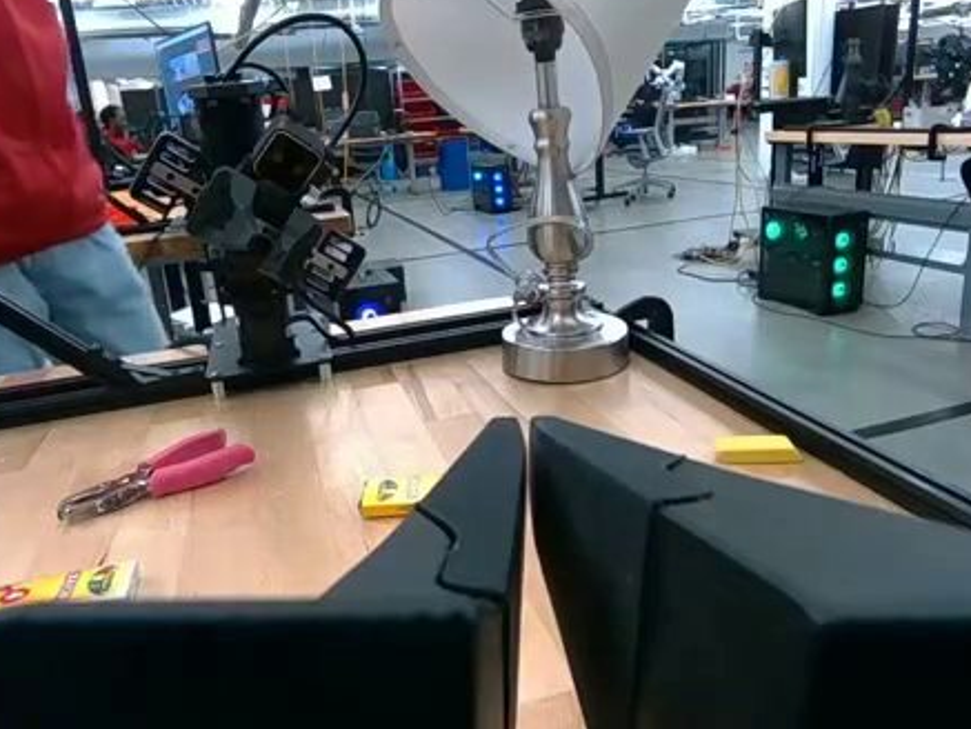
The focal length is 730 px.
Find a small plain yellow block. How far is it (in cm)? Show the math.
Pixel: (765, 450)
Edges: (716, 450), (796, 450)
Size in the image = 796 - 716 = 80 px
Actual size ≈ 5.4 cm
Depth = focal length × actual size / size in the image = 730 × 5.4 / 80 = 49.3 cm
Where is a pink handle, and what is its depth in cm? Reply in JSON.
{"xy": [203, 472], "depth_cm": 53.5}
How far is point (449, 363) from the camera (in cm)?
74.8
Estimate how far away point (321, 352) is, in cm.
74.8
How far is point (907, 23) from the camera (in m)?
3.350
